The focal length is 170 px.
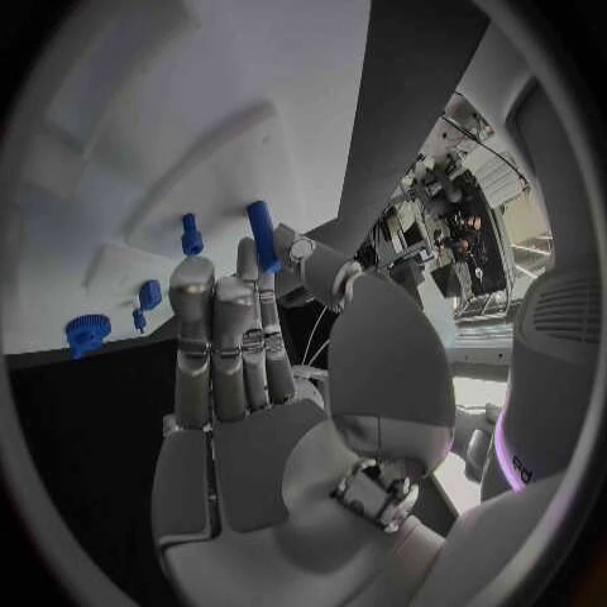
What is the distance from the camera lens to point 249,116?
6.1 centimetres

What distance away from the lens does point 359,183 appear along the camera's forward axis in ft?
0.565

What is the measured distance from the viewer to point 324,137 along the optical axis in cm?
9.2

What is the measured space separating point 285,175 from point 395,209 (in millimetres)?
1417

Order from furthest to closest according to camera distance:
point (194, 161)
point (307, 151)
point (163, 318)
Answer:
point (163, 318), point (307, 151), point (194, 161)

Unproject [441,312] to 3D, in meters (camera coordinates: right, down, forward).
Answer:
(2.867, 0.159, 2.681)

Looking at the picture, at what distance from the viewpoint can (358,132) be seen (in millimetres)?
101

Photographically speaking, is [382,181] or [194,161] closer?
[194,161]

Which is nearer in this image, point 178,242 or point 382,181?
point 178,242

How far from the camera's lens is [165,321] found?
0.863 ft

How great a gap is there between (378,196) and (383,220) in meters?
1.213

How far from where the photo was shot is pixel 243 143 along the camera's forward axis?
0.231 feet

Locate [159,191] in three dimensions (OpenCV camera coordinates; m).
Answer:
(-0.076, -0.049, 0.067)

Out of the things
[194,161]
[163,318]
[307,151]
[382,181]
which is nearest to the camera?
[194,161]

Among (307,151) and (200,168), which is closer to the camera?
(200,168)

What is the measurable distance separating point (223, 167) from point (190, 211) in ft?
0.111

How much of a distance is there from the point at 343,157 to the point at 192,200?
11.6 centimetres

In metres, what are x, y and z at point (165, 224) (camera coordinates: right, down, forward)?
(-0.087, -0.041, 0.086)

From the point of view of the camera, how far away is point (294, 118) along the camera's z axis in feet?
0.237

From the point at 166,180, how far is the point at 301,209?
0.413 feet

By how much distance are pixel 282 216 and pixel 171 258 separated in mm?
109

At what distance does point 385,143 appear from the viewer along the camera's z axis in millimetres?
118

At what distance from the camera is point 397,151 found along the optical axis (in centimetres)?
13.2
